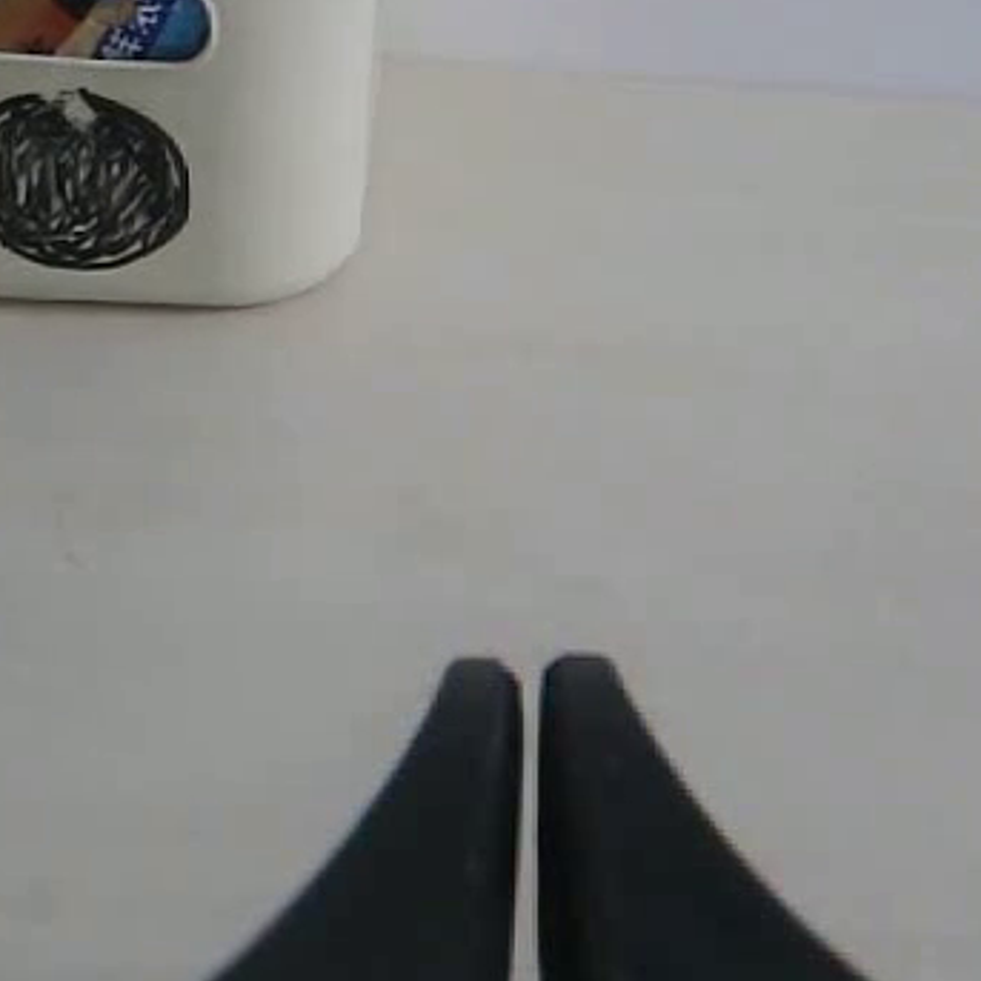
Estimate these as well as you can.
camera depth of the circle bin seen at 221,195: 44.5 cm
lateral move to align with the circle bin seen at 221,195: 10.0 cm to the left
